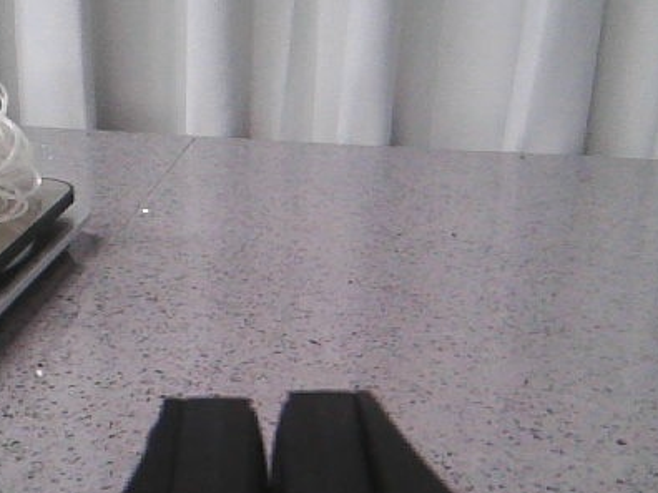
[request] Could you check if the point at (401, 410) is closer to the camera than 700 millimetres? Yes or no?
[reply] Yes
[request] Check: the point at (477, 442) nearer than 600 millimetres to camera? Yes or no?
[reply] Yes
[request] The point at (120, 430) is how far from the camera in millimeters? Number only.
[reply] 302
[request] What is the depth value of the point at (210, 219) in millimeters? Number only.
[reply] 523
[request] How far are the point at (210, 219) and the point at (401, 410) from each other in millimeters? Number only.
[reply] 234
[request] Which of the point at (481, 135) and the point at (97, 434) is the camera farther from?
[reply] point at (481, 135)
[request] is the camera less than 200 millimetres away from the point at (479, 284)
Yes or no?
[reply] No
